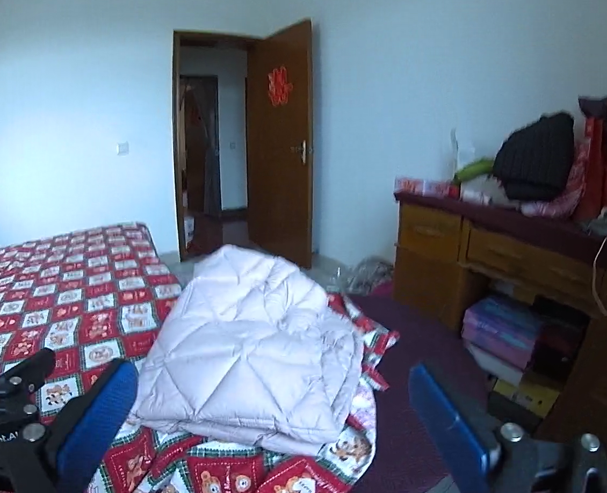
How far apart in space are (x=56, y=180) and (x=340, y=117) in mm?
2162

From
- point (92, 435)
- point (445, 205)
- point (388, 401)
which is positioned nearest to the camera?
point (92, 435)

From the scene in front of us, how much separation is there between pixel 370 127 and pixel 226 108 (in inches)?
79.21

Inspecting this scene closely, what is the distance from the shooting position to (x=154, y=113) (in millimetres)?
2321

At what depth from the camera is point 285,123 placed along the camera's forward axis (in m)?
2.642

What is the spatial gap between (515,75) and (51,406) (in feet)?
6.239

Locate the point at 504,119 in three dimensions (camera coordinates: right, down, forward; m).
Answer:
(0.965, -0.613, 1.284)

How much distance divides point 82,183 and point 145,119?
711 mm

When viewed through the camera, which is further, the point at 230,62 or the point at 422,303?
the point at 230,62

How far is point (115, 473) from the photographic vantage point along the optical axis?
0.760 feet

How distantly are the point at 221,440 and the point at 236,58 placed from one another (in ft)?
12.384

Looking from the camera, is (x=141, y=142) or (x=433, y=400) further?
(x=141, y=142)

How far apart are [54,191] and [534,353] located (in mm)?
2930

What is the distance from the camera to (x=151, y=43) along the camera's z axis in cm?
214.6

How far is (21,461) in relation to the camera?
42mm

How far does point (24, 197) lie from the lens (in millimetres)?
1794

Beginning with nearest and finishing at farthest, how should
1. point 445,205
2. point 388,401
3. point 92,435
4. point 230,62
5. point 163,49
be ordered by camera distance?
point 92,435 < point 388,401 < point 445,205 < point 163,49 < point 230,62

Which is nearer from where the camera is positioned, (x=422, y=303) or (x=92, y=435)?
(x=92, y=435)

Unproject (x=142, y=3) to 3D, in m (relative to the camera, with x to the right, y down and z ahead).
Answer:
(-1.280, -2.104, 1.988)

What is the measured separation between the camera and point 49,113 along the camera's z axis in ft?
5.854

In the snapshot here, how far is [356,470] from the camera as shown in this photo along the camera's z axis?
255 millimetres

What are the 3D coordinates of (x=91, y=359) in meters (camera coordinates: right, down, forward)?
(-0.330, 0.174, 0.417)

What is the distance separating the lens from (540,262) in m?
0.843
